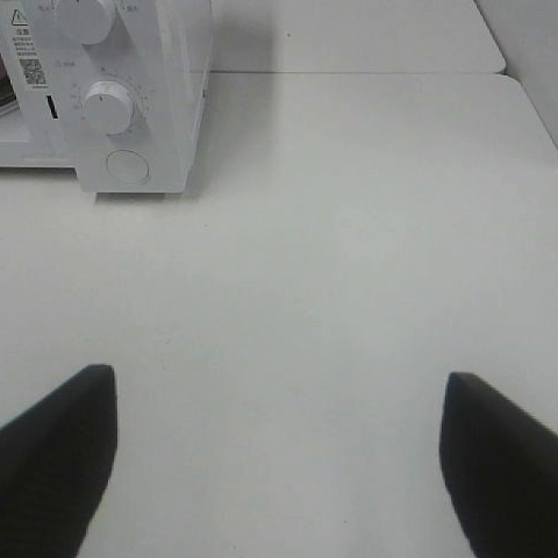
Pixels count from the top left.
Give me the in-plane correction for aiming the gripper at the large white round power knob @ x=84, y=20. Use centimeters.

left 12.8, up 8.1

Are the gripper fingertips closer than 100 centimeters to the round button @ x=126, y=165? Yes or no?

yes

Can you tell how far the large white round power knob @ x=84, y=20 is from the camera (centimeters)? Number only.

39.2

